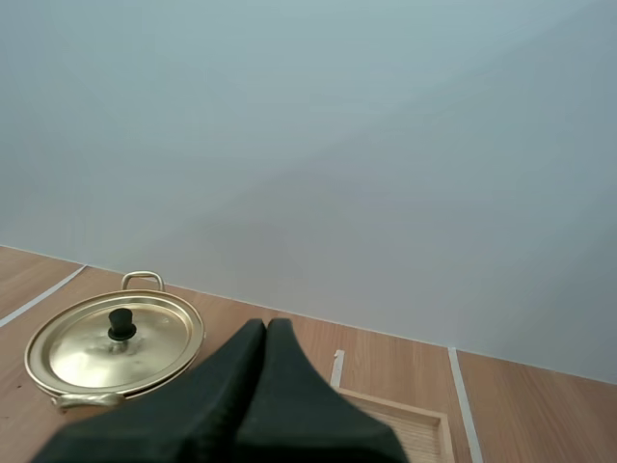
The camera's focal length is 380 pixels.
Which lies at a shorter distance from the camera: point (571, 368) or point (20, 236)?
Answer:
Point (571, 368).
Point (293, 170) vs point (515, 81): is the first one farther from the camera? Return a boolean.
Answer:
True
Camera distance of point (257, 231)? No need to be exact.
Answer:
55 centimeters.
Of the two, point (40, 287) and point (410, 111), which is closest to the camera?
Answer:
Point (410, 111).
